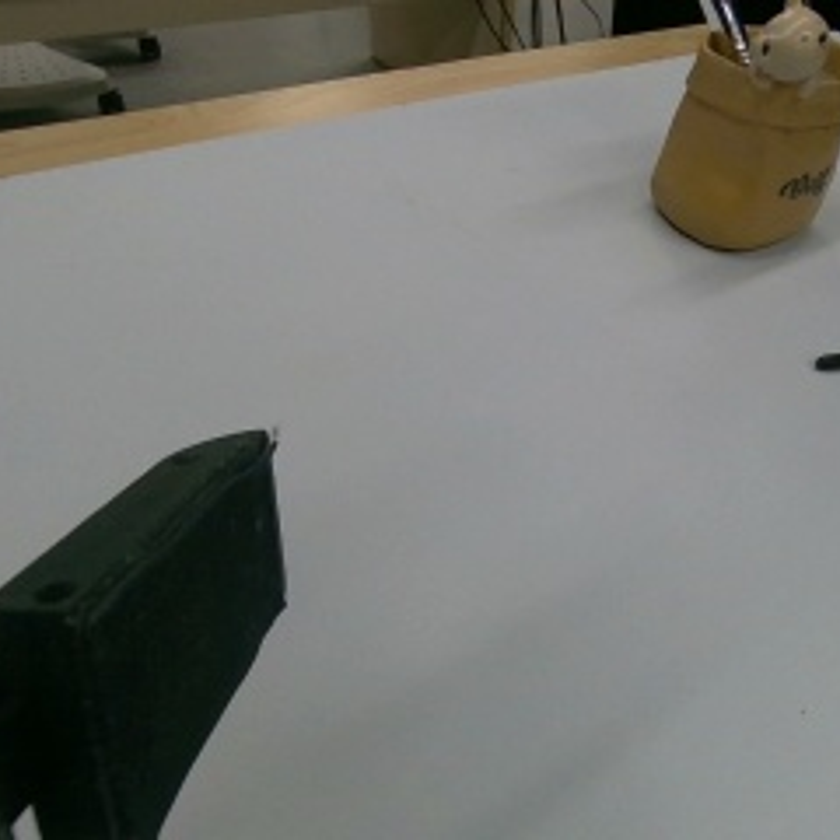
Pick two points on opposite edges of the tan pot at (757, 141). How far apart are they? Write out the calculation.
True size ≈ 7.4 cm
Edge pixels: (675, 108), (834, 165)
Size in the image = √((834 - 675)² + (165 - 108)²) = 169 px
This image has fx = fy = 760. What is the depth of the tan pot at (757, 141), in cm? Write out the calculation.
Distance = focal length × true size / size in the image = 760 × 7.4 / 169 = 33.3 cm
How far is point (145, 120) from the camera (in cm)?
42.9
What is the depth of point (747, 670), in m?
0.201
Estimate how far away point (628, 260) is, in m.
0.339
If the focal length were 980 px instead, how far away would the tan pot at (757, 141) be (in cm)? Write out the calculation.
Distance = focal length × true size / size in the image = 980 × 7.4 / 169 = 42.9 cm
